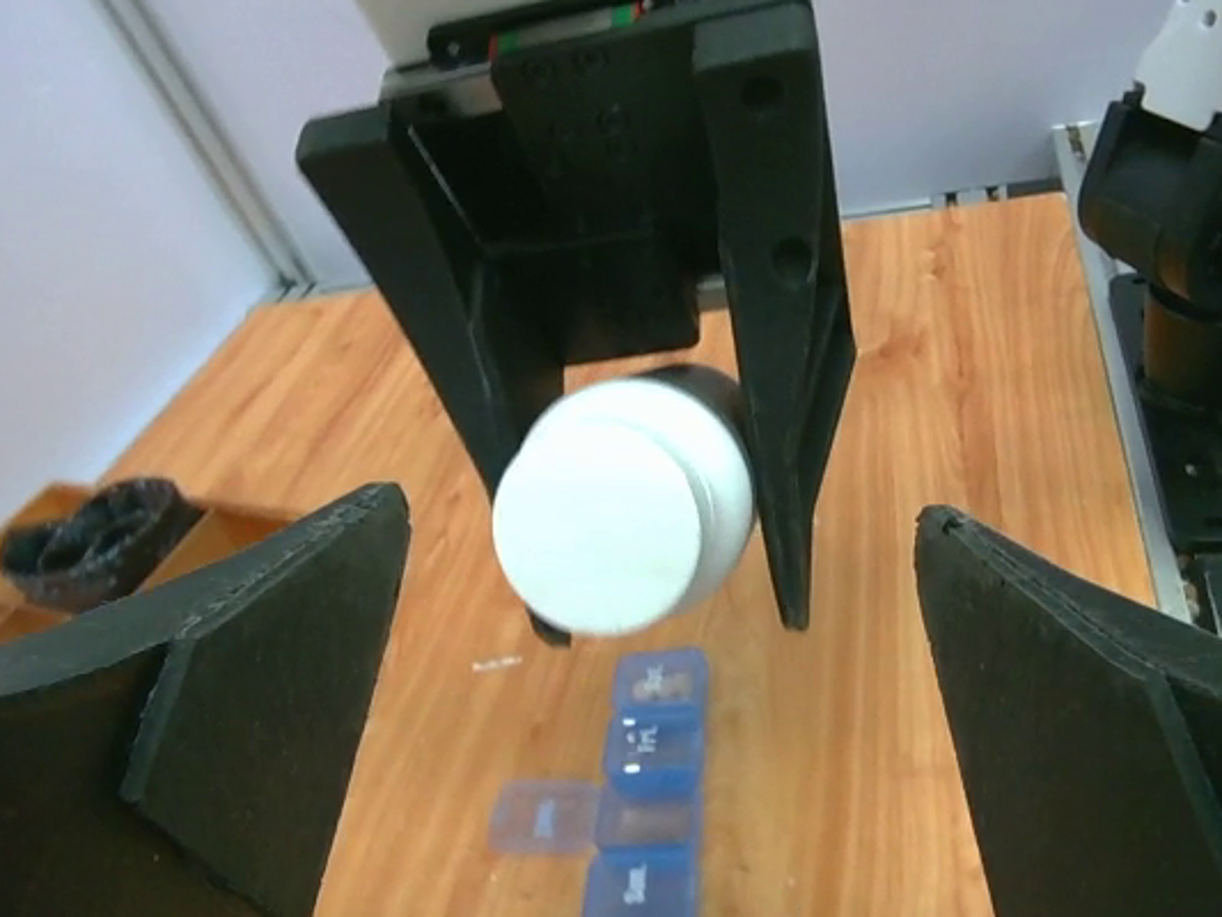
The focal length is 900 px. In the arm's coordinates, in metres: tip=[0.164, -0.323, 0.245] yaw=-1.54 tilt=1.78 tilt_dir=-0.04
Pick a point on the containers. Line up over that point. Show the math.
Containers: at (649, 808)
Going straight down, the gripper lands at: (671, 543)
Gap right in the picture ≈ -0.073 m
Gap up in the picture ≈ 0.069 m, ignoring height (the point only appears below the landing spot because of the viewpoint)
Picture right, in the arm's axes = (cos(yaw), sin(yaw)) = (cos(-1.54), sin(-1.54)) = (0.031, -1.000)
Picture up, in the arm's axes = (-sin(yaw), cos(yaw)) = (1.000, 0.031)
Move = gap right × picture right + gap up × picture up = -0.073 × (0.031, -1.000) + 0.069 × (1.000, 0.031) = (0.067, 0.075) m
Goal = tip + move = (0.164, -0.323) + (0.067, 0.075) = (0.231, -0.248) m
Length of the move = √(0.067² + 0.075²) = 0.101 m
Lined up before the move (within 0.02 m)? 0.101 ≥ 0.02, so no
